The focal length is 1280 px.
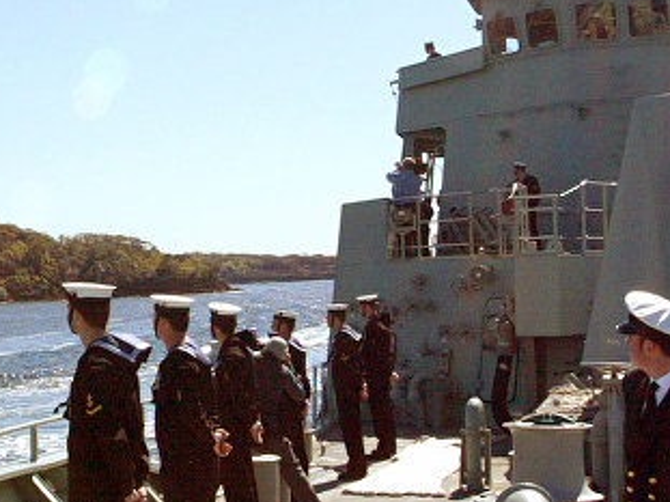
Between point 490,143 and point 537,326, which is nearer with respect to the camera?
point 537,326

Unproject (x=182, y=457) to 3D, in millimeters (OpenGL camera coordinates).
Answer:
(-640, -861, -5287)

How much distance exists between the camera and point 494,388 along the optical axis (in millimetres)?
12138

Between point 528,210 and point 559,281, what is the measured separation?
135 cm

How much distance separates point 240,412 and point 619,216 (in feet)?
9.55

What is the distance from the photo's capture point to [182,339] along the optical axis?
5.30m

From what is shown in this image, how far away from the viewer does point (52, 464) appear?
5970 mm

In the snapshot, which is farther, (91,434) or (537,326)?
(537,326)

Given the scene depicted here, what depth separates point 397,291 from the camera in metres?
13.6

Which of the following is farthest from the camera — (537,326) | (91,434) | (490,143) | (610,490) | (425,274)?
(490,143)

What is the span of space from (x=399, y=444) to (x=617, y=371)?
5.69 metres

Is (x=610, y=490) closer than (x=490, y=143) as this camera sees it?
Yes

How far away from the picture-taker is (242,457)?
6672 millimetres

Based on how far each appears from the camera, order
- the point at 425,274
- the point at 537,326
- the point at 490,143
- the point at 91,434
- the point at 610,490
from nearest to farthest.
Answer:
1. the point at 91,434
2. the point at 610,490
3. the point at 537,326
4. the point at 425,274
5. the point at 490,143

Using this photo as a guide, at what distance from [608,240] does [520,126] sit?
24.1 feet

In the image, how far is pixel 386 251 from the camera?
547 inches

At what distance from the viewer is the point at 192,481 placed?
5.26 metres

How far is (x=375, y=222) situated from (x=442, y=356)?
1.87 m

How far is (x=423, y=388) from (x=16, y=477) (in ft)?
24.7

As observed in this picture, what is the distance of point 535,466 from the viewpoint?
5.94 metres

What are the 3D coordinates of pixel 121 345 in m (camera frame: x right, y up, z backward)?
(-0.78, -0.35, -4.62)

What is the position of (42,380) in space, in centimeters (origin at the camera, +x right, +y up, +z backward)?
(-678, -299, -2917)

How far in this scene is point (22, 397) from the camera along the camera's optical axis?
978 inches
